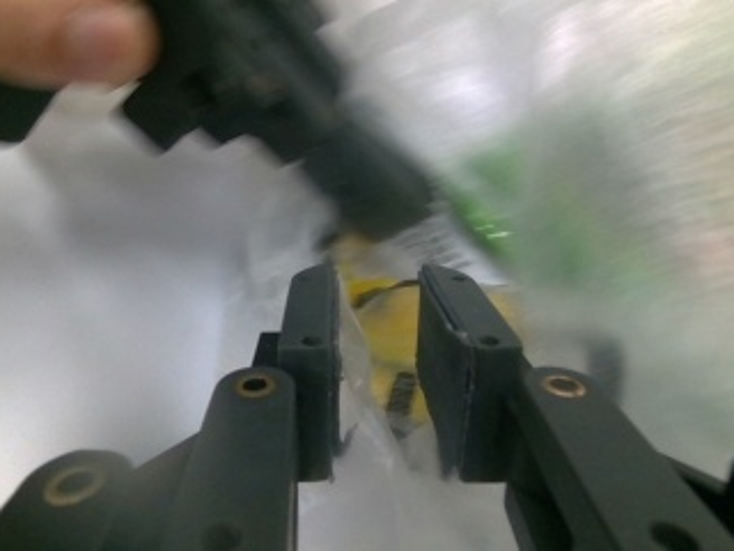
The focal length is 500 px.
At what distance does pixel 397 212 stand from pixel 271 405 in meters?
0.09

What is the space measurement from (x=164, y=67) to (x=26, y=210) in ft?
0.38

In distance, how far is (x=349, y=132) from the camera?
13.3 cm

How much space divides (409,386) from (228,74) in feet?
0.30

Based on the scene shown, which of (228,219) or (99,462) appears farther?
(228,219)

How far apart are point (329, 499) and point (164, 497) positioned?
8.4 centimetres

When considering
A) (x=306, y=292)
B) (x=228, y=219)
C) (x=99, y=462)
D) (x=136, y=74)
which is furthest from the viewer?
(x=228, y=219)

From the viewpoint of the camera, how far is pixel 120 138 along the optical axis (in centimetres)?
21.1

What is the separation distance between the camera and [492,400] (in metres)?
0.07

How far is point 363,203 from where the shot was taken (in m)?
0.14

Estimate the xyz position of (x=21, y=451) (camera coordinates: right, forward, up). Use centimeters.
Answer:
(-10.2, 13.9, -5.2)

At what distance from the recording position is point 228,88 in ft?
0.38

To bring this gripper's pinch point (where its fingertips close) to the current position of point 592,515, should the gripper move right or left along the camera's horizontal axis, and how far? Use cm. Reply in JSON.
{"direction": "right", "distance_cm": 2.0}

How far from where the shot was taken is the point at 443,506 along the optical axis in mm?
129

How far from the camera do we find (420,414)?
127mm

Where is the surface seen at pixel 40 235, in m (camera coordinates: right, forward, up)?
(-0.126, 0.183, 0.016)

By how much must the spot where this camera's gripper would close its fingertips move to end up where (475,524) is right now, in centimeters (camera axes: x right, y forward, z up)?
(2.6, 1.4, -5.6)

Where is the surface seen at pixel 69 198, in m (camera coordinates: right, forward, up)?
(-0.120, 0.193, 0.031)

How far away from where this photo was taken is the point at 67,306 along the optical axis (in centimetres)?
16.5

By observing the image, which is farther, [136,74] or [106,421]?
[106,421]

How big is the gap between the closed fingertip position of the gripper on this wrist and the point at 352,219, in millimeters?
38

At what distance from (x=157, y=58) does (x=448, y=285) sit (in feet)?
0.29

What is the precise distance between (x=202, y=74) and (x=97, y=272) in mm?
91

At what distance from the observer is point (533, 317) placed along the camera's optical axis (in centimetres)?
16.1

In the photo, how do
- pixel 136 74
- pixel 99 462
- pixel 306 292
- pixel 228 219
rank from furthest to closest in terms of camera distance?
1. pixel 228 219
2. pixel 136 74
3. pixel 306 292
4. pixel 99 462

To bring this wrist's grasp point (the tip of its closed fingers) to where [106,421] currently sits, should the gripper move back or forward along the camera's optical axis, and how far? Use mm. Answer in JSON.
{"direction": "forward", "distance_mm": 30}
